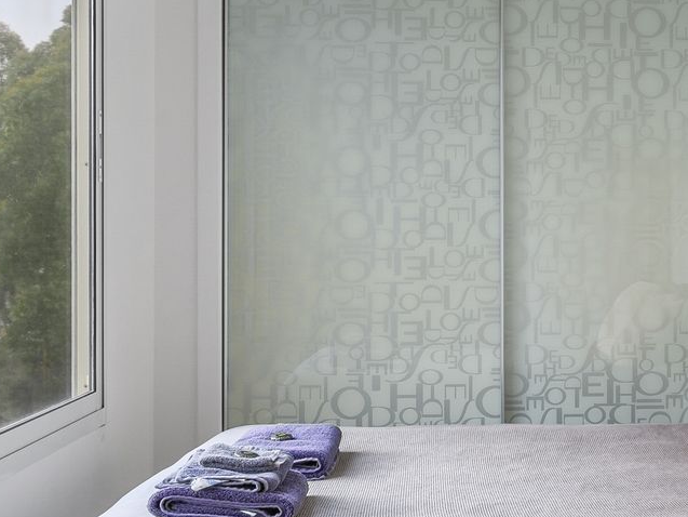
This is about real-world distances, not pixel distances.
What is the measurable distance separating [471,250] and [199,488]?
6.15ft

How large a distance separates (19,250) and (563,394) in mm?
1950

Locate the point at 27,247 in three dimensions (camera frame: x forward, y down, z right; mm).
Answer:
(2923, -30, -787)

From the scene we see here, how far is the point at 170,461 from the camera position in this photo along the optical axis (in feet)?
13.0

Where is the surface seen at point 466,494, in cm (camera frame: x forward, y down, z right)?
(238, 53, 28)

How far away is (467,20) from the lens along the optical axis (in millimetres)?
3870

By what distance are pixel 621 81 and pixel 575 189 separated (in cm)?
44

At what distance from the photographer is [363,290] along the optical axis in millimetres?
3909

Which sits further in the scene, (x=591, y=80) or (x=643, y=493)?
(x=591, y=80)

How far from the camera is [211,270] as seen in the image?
3926 millimetres

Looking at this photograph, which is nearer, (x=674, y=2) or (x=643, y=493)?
(x=643, y=493)

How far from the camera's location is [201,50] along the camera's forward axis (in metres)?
3.94

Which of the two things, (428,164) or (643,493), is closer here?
(643,493)

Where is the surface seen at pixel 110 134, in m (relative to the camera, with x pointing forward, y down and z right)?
(3.48, -0.38, -0.70)

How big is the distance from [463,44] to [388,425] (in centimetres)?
141

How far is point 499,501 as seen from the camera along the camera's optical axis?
2.31 metres

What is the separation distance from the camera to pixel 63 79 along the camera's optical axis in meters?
3.20

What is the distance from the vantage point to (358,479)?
2587mm

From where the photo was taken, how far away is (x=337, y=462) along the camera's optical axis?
9.21ft

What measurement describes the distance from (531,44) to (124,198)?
152 cm

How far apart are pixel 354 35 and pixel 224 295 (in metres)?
1.05
